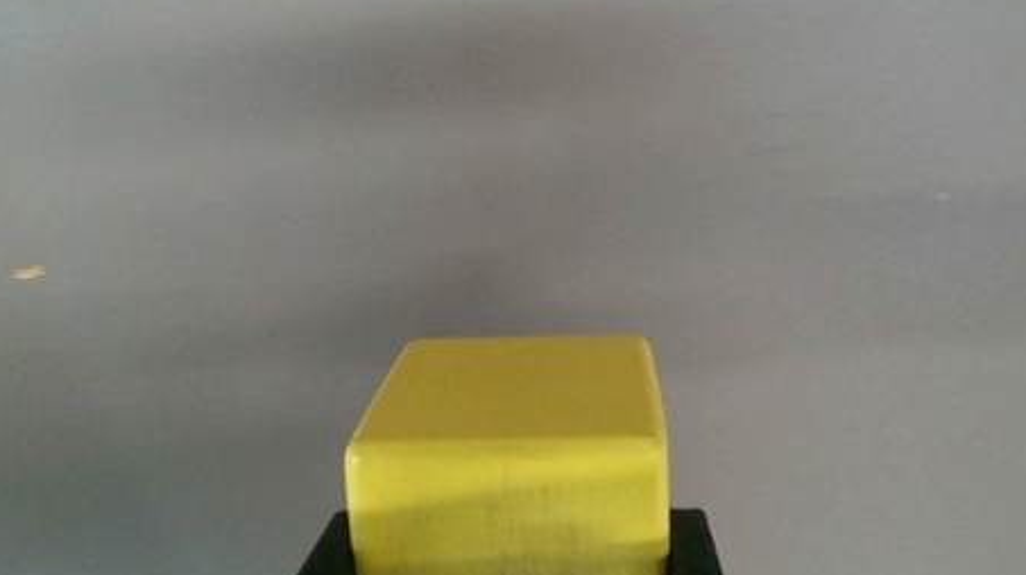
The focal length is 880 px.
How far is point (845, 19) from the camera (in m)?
0.264
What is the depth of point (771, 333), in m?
0.298
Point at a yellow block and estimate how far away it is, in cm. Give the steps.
Position in the image: (508, 456)
Edges: (352, 528), (667, 528)
Span in the image = 667 - 352 = 315 px
Physical span ≈ 4.9 cm
Distance = focal length * physical span / span in the image = 880 * 4.9 / 315 = 13.7 cm
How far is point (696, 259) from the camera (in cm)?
29.1
